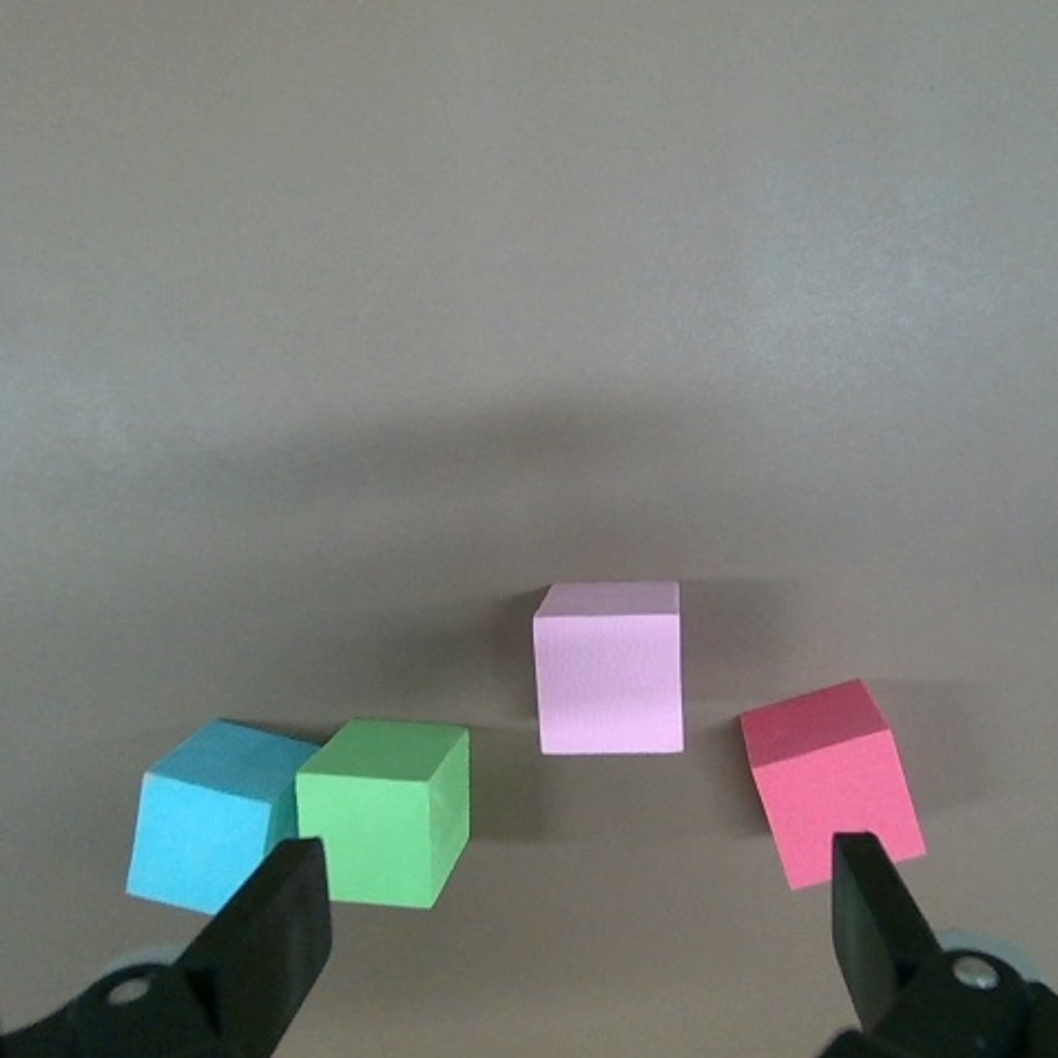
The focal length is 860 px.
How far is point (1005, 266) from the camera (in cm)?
36.9
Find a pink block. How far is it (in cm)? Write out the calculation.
Pixel: (822, 751)
Opposite edges: (763, 803), (900, 764)
Span in the image = sqrt((900 - 763)^2 + (803 - 764)^2) = 142 px
Actual span: about 5.9 cm
Depth = focal length * actual span / span in the image = 860 * 5.9 / 142 = 35.7 cm
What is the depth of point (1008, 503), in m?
0.388
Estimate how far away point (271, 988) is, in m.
0.126
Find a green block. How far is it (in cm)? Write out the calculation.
Pixel: (384, 791)
Opposite edges: (382, 720), (382, 904)
Span in the image = 904 - 720 = 184 px
Actual span: about 8.4 cm
Depth = focal length * actual span / span in the image = 860 * 8.4 / 184 = 39.3 cm
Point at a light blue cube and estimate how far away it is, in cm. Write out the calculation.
Pixel: (218, 797)
Opposite edges: (193, 908), (240, 723)
Span in the image = sqrt((240 - 193)^2 + (908 - 723)^2) = 191 px
Actual span: about 8.4 cm
Depth = focal length * actual span / span in the image = 860 * 8.4 / 191 = 37.8 cm
